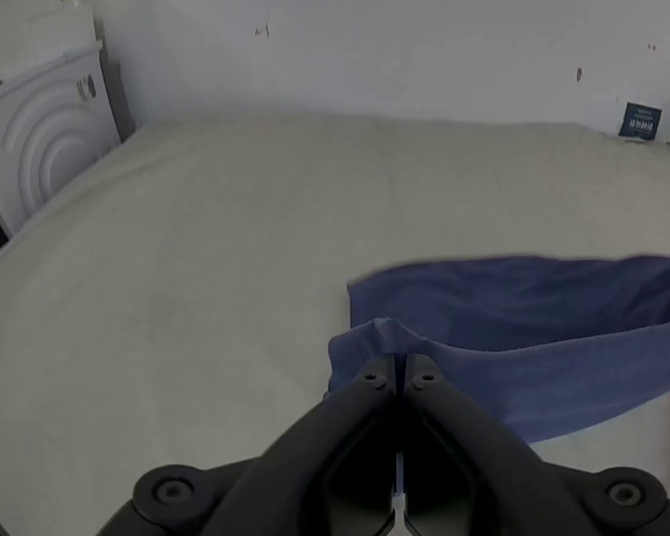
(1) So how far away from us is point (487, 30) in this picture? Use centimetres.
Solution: About 67.0 cm from the camera.
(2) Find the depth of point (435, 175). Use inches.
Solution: That's 23.3 in.
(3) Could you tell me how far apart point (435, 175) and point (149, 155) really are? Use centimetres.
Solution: Somewhere around 72.0 cm.
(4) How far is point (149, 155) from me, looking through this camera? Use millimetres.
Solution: Close to 759 mm.
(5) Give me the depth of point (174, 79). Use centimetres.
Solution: Maybe 94.9 cm.
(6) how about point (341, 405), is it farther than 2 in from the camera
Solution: Yes.
